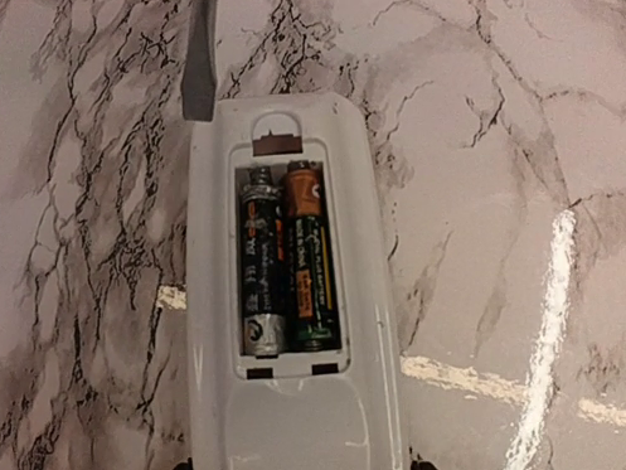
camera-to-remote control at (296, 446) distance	0.078 metres.
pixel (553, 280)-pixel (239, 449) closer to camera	Pixel (239, 449).
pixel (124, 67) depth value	0.149 metres.
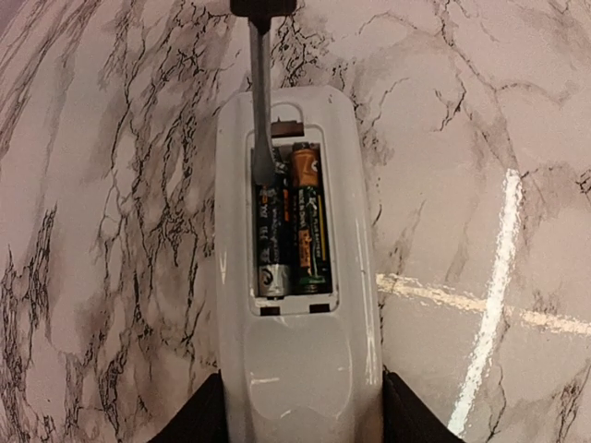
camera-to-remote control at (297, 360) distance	0.079 metres.
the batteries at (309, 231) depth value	0.089 metres.
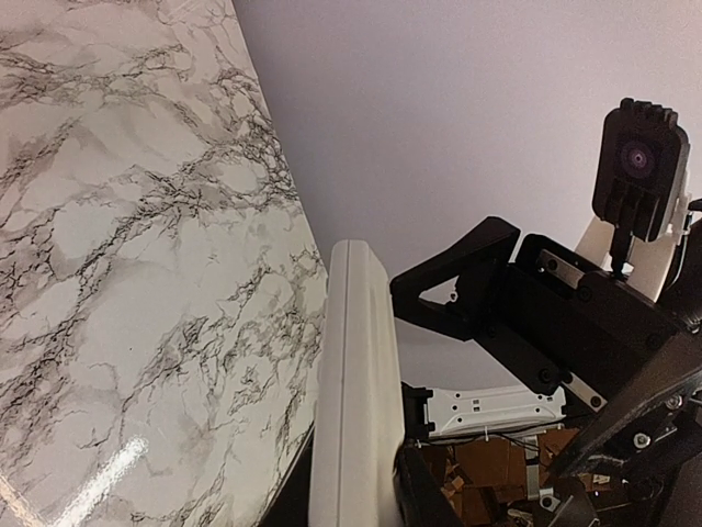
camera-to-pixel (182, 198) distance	0.350 metres.
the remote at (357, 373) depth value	0.087 metres.
